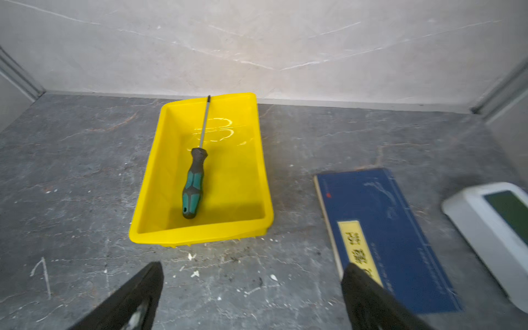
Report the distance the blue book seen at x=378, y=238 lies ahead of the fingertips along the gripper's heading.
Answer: Something like 126 millimetres.
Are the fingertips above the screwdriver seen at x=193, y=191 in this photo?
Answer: Nope.
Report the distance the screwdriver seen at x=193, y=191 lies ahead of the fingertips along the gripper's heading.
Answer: Something like 190 millimetres.
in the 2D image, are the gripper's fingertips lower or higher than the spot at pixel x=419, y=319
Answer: In the 2D image, the gripper's fingertips appear higher than the spot at pixel x=419, y=319.
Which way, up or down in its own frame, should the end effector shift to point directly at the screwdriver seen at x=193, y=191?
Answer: Shift down.
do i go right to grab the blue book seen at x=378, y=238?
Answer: yep
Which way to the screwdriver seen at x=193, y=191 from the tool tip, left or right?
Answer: Left, as far as I can tell.
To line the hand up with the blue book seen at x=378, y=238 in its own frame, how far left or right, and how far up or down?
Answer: Shift 180 millimetres to the right and 119 millimetres down.
